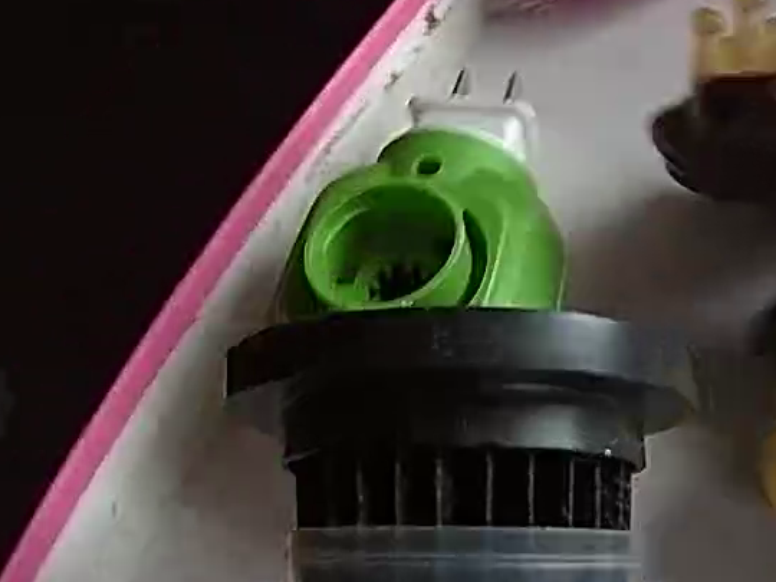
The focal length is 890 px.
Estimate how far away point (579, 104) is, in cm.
20.5
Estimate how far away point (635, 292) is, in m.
0.179
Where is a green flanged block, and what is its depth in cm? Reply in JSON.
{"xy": [427, 227], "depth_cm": 14.9}
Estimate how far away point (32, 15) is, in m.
0.294
